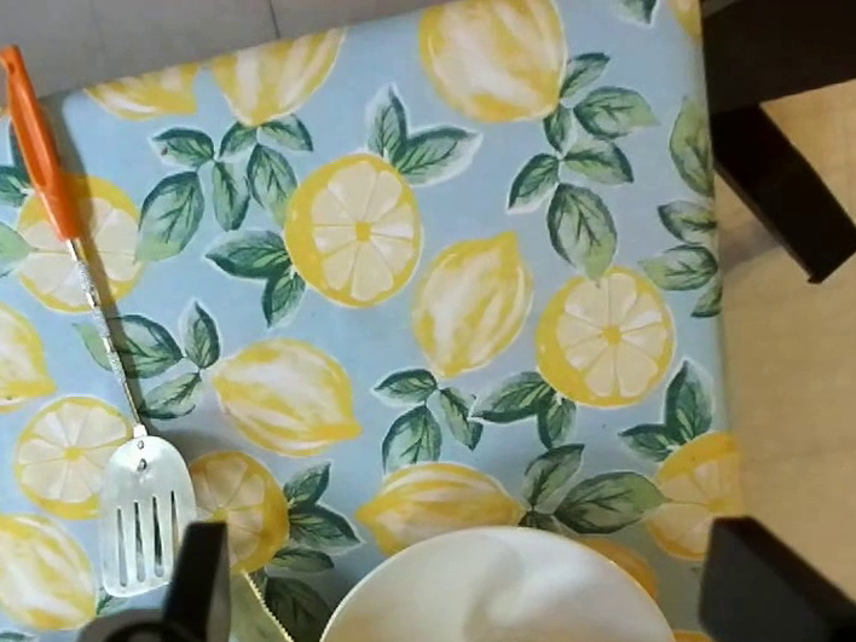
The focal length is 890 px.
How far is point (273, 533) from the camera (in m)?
0.53
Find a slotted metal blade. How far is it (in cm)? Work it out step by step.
Pixel: (148, 514)
Opposite edges: (148, 435), (148, 591)
Span in the image = 591 - 435 = 156 px
True span ≈ 9.1 cm
Distance = focal length * true span / span in the image = 890 * 9.1 / 156 = 51.9 cm
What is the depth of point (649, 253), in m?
0.48
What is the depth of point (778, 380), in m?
1.26
